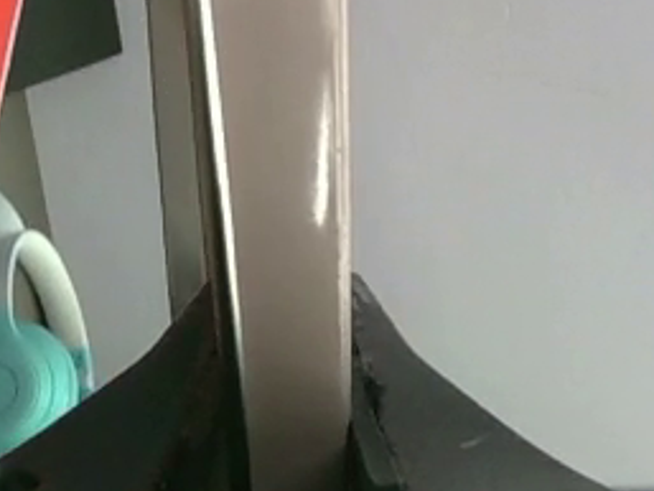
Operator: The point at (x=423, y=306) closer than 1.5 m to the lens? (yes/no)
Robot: Yes
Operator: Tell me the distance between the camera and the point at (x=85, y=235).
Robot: 0.874 m from the camera.
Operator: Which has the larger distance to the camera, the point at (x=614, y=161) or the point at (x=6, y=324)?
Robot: Looks like the point at (x=614, y=161).
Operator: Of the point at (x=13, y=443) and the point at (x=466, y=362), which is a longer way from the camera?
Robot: I think the point at (x=466, y=362).
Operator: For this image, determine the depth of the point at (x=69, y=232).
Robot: 0.873 m.
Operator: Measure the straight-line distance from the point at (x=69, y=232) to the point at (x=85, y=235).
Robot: roughly 0.014 m
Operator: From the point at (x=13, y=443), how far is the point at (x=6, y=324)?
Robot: Straight line: 0.075 m.
